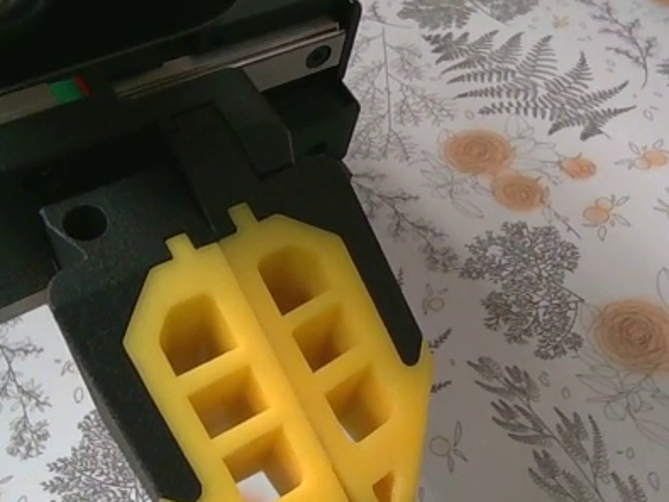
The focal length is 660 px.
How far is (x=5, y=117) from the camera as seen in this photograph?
109 millimetres

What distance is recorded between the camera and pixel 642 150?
37.0 cm

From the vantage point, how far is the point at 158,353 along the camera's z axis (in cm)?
10.0

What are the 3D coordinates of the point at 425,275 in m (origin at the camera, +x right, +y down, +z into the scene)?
(0.045, 0.012, 0.322)

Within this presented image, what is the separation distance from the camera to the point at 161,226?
10.7 cm

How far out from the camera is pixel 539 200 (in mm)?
350

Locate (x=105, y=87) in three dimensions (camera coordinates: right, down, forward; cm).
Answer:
(-3.8, -2.7, 11.6)

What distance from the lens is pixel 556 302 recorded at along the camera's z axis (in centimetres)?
30.1

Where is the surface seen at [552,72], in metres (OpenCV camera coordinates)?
(0.144, -0.117, 0.433)

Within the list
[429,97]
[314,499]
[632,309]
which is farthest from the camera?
[429,97]

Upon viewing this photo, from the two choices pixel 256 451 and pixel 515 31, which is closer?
pixel 256 451

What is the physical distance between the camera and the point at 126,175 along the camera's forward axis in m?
0.114

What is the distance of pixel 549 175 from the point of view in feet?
1.193

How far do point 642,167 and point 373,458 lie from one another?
1.025 feet

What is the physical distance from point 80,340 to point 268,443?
3.2 cm

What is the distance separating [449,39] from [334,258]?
0.399 m

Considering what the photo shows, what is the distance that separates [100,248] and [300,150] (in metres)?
0.060

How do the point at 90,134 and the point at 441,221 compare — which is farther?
the point at 441,221

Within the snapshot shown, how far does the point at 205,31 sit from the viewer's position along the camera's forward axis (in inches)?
4.83

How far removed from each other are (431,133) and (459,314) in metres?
0.141

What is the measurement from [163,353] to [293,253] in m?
0.027

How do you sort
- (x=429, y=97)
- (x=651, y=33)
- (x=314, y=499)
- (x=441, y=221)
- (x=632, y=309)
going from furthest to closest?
(x=651, y=33), (x=429, y=97), (x=441, y=221), (x=632, y=309), (x=314, y=499)

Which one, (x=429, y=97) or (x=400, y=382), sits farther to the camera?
(x=429, y=97)
